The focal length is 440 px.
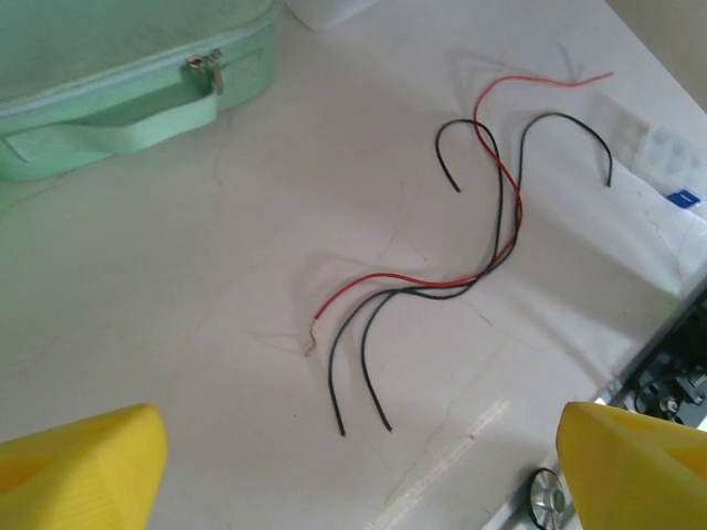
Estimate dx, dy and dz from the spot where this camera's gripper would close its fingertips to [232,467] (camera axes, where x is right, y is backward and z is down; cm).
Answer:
(-8.8, -21.3, 11.0)

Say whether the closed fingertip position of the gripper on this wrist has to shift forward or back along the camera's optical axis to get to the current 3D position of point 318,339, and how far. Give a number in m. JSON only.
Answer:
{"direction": "forward", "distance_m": 0.254}

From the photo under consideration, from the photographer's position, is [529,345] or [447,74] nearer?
[529,345]

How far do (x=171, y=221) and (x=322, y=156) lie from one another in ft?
0.466

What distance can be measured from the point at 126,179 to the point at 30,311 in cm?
12.1

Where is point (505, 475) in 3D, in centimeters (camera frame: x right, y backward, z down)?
(12.3, -35.0, 17.1)

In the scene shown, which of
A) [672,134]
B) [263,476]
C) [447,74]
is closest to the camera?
[263,476]

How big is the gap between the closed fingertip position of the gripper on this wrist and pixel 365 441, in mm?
260

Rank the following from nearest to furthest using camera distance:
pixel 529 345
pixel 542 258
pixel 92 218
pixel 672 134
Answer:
pixel 92 218 → pixel 529 345 → pixel 542 258 → pixel 672 134

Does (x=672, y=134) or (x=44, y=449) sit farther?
(x=672, y=134)

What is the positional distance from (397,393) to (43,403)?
0.252m

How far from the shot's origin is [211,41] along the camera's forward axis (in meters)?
0.304

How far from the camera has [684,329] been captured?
421 mm

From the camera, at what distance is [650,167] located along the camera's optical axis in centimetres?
47.3

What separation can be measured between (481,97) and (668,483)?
1.499 feet

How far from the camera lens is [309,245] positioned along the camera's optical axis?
1.209 feet

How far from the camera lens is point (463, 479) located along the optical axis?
0.342 m

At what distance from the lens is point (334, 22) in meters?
0.433

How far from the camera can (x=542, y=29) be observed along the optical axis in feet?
1.691

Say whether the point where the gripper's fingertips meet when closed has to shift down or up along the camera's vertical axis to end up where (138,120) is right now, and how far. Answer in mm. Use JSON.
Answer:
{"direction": "up", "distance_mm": 138}

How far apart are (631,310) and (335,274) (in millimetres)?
298

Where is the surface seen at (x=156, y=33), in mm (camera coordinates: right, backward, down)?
(-136, -296, -159)

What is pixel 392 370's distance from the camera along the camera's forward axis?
0.354 m

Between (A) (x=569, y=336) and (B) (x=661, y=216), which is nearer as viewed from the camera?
(A) (x=569, y=336)

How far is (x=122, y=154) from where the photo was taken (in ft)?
1.071

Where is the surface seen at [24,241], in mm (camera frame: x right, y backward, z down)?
(-244, -318, -17)
